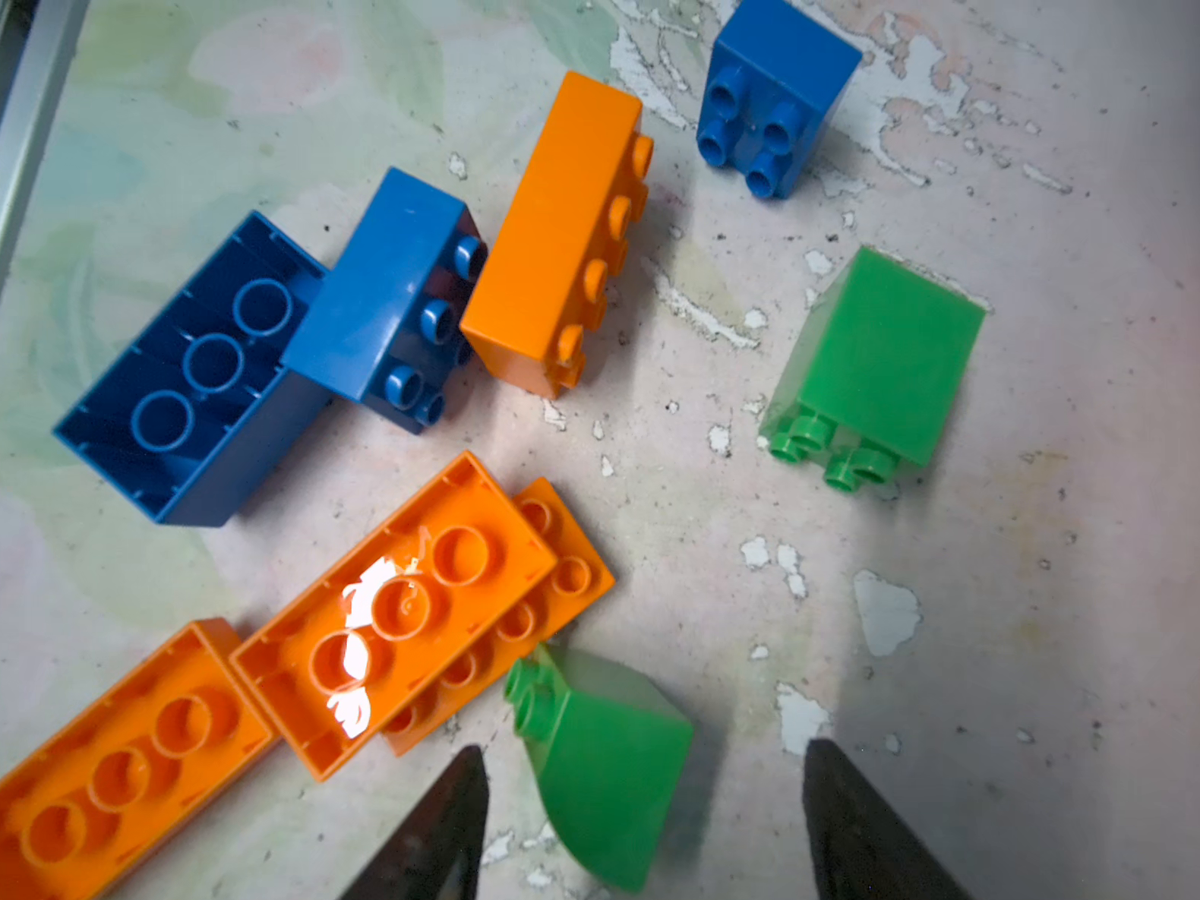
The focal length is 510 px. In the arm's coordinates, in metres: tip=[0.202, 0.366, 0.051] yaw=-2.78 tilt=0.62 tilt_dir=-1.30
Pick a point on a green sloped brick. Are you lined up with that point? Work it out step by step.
Green sloped brick: at (612, 788)
Where the gripper would land if it went straight down: (631, 757)
Offset right in the image ≈ -0.004 m
Offset up in the image ≈ -0.005 m
Image right, in the arm's axes = (cos(yaw), sin(yaw)) = (cos(-2.78), sin(-2.78)) = (-0.935, -0.354)
Image up, in the arm's axes = (-sin(yaw), cos(yaw)) = (0.354, -0.935)
Move = offset right × image right + offset up × image up = -0.004 × (-0.935, -0.354) + (-0.005) × (0.354, -0.935) = (0.002, 0.006) m
New position = tip + move = (0.202, 0.366) + (0.002, 0.006) = (0.204, 0.372) m
Distance to move = √(0.002² + 0.006²) = 0.006 m
Lined up (within 0.02 m)? 0.006 < 0.02, so yes
